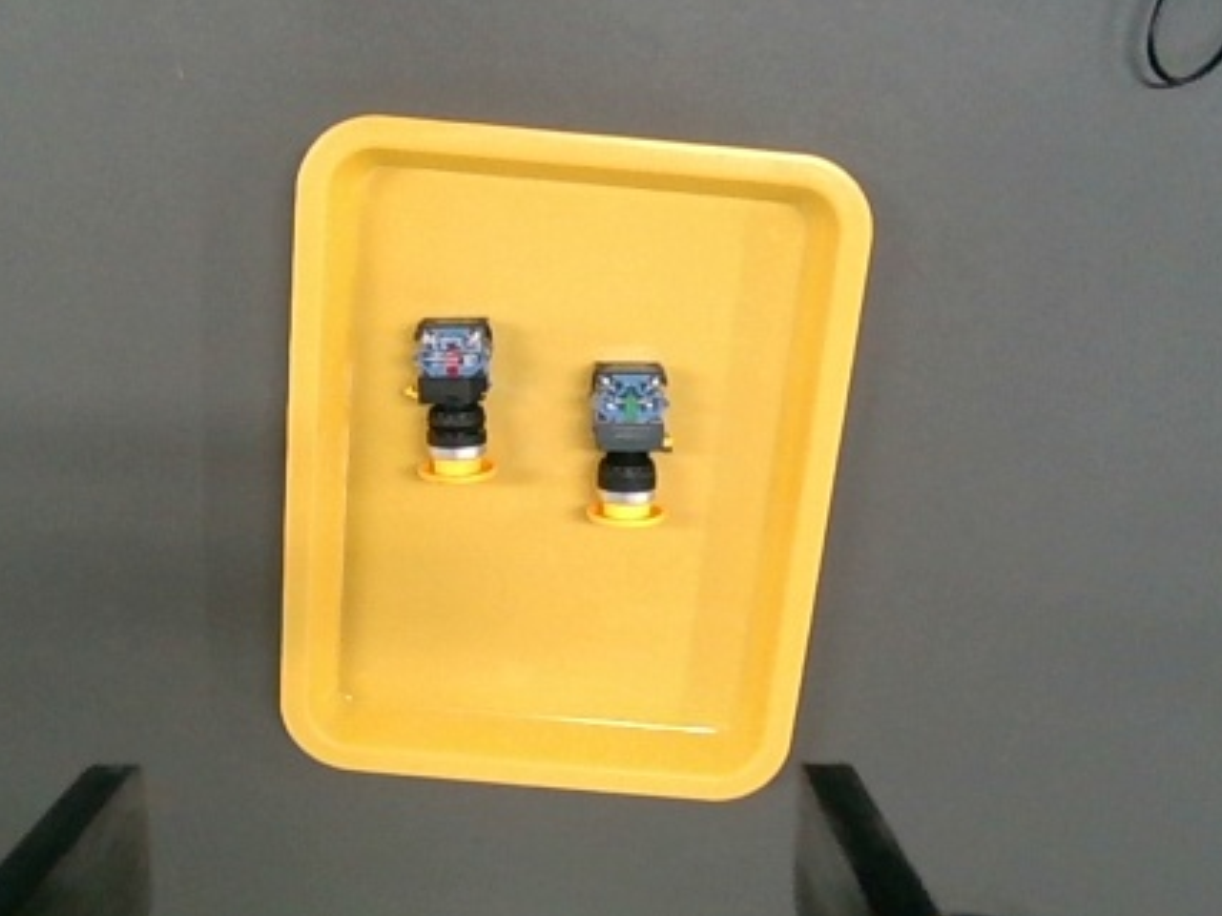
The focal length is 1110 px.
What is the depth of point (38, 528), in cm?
58.0
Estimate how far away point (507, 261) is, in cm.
53.5
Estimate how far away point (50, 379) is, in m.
0.56
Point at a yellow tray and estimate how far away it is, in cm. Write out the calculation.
Location: (745, 239)
Edges: (534, 784), (591, 137)
Apparent size = √((591 - 534)² + (784 - 137)²) = 650 px
True size ≈ 33.1 cm
Distance from the camera = focal length · true size / apparent size = 1110 · 33.1 / 650 = 56.5 cm
